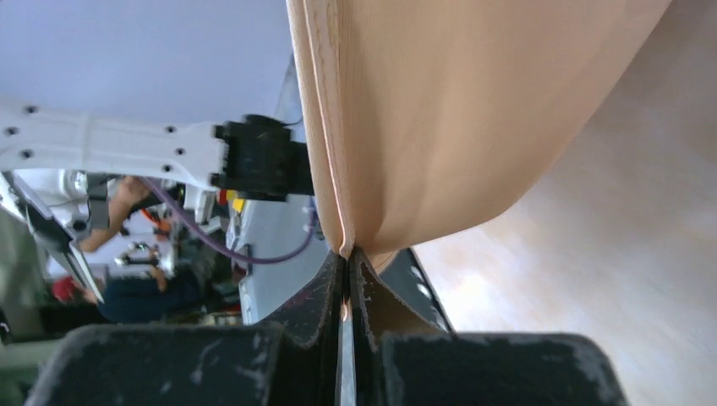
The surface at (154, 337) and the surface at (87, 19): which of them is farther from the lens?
The surface at (87, 19)
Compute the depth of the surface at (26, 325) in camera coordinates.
383.7 cm
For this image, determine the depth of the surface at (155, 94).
61.9 cm
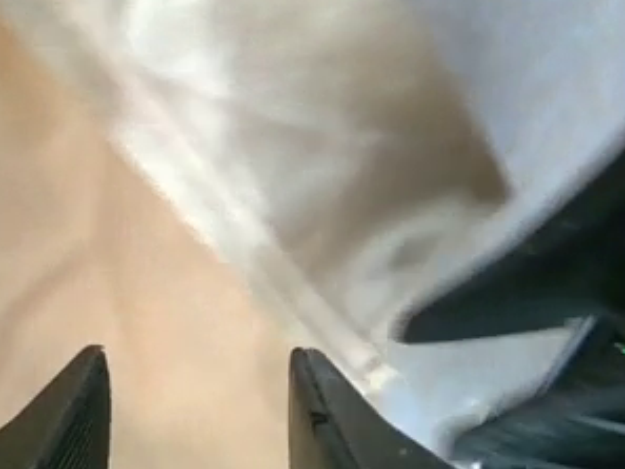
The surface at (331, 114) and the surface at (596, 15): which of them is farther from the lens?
The surface at (596, 15)
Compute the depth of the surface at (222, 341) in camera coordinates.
24.4 cm
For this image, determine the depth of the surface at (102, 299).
20.5 cm
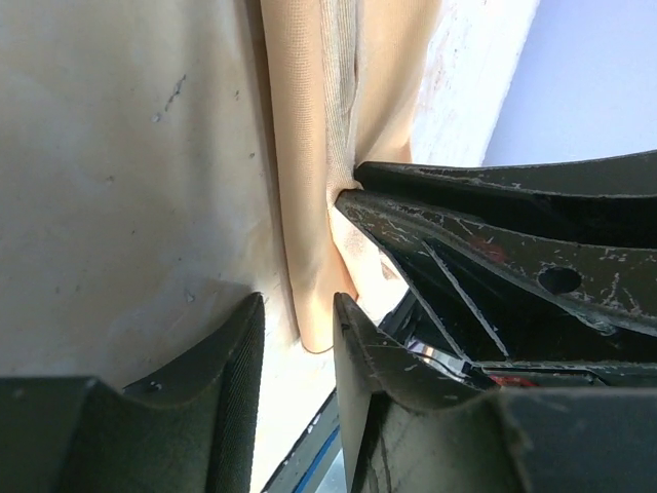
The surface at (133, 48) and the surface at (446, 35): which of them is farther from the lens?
The surface at (446, 35)
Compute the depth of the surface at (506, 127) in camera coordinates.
66.4 cm
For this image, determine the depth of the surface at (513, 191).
13.4 cm
